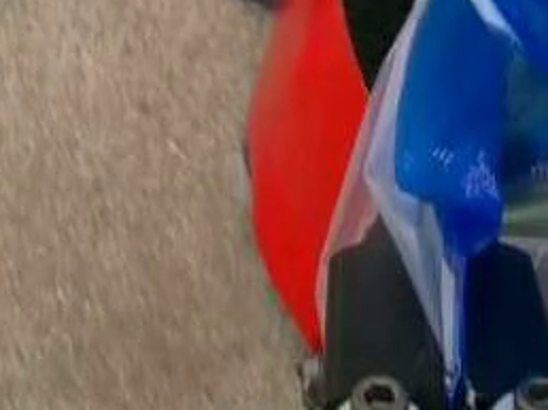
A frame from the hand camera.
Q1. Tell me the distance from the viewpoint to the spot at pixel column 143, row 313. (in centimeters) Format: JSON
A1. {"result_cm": 32.5}

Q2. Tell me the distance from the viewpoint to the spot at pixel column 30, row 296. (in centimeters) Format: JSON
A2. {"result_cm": 31.5}

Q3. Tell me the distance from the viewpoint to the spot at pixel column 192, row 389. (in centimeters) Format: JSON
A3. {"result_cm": 32.0}

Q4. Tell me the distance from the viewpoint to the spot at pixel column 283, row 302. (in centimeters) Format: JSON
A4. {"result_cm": 33.5}

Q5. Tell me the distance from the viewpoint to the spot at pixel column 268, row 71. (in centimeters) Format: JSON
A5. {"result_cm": 31.4}

